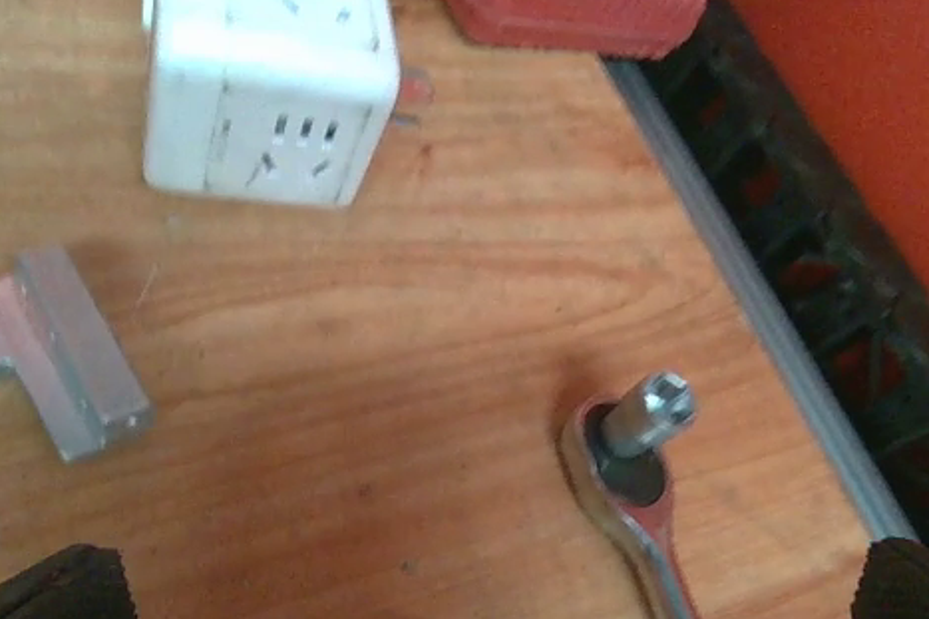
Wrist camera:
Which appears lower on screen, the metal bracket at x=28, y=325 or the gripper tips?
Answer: the gripper tips
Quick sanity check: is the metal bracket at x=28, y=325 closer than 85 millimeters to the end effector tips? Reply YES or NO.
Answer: NO
